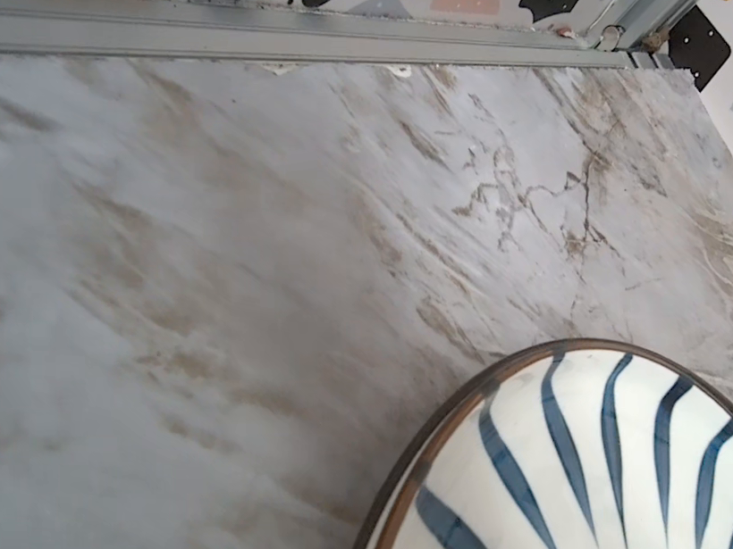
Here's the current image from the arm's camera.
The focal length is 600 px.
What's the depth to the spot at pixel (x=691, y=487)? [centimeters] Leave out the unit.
17.7

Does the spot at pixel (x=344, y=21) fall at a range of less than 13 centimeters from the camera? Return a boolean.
False

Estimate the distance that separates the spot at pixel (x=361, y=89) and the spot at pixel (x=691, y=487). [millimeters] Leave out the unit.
167

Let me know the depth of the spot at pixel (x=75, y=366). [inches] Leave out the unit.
5.2

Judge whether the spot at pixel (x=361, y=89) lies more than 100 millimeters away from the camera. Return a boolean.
True

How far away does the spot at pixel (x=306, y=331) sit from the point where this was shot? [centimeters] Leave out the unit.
16.1

